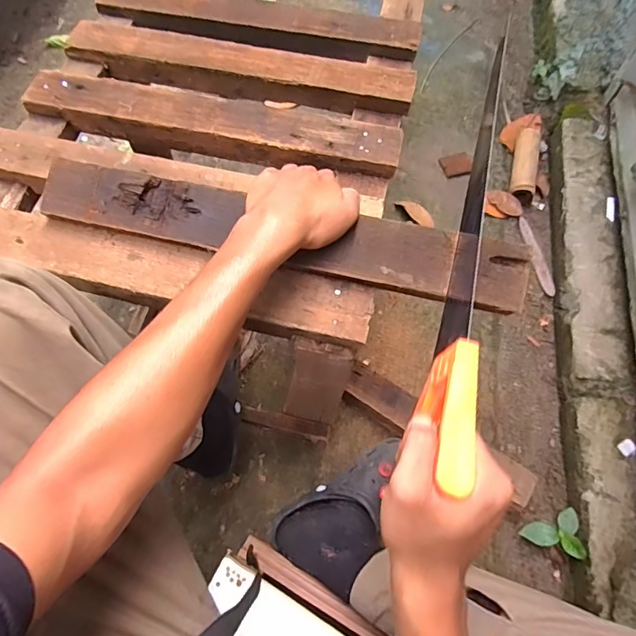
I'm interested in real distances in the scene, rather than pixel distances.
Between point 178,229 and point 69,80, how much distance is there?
29.6 centimetres

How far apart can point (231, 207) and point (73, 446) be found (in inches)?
10.04

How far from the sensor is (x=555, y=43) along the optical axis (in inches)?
46.09

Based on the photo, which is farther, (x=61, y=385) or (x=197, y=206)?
(x=197, y=206)

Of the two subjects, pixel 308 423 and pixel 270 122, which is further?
pixel 308 423

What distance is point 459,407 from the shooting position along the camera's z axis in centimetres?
32.4

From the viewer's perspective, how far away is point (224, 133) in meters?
0.53

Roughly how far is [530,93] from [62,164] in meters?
1.17

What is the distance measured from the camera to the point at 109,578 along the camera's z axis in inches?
14.12

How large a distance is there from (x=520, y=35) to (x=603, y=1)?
21.1cm

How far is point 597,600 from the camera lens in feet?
2.34

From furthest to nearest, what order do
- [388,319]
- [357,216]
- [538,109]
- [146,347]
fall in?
[538,109]
[388,319]
[357,216]
[146,347]

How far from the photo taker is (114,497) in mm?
280

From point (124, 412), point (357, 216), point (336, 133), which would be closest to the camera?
point (124, 412)

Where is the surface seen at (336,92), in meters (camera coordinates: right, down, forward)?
(0.021, -0.278, 0.576)

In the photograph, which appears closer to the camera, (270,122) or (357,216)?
(357,216)

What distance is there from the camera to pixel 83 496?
10.47 inches

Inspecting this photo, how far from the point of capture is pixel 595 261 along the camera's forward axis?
93.2 centimetres

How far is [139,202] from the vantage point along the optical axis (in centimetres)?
44.6

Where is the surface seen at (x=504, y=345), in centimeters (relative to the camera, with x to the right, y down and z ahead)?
(34.0, 4.6, 93.2)

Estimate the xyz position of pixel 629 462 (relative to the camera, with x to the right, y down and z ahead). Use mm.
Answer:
(462, 212, 787)

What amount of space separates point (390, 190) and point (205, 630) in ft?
2.93

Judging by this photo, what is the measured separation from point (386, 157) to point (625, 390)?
0.59 meters
